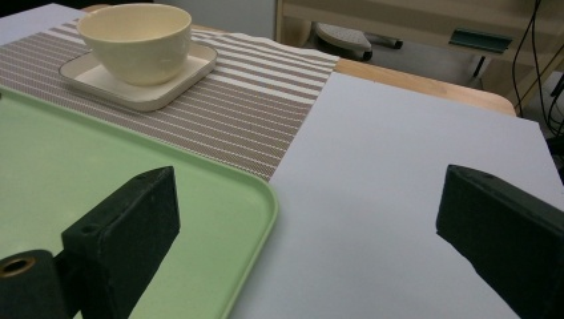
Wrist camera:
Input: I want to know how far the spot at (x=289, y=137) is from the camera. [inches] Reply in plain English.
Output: Measured from the camera, the spot at (x=289, y=137) is 11.9 in away.
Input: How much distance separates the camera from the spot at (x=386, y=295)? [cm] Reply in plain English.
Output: From the viewpoint of this photo, the spot at (x=386, y=295) is 19.2 cm away.
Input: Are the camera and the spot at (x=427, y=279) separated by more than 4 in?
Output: yes
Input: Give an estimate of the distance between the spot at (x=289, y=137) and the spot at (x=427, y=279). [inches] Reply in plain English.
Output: Measured point to point, the spot at (x=289, y=137) and the spot at (x=427, y=279) are 6.9 in apart.
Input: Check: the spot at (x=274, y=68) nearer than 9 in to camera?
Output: no
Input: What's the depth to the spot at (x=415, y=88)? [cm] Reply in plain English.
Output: Looking through the camera, the spot at (x=415, y=88) is about 42.9 cm away.
